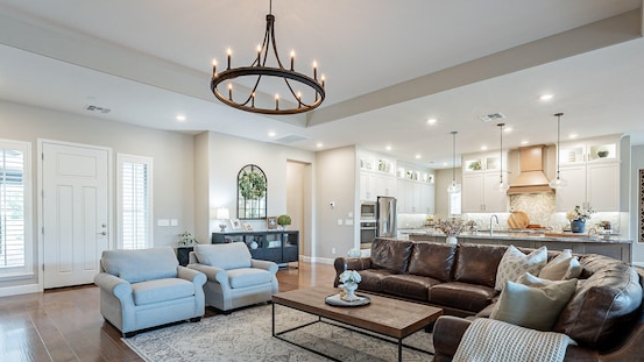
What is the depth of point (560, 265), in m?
2.569
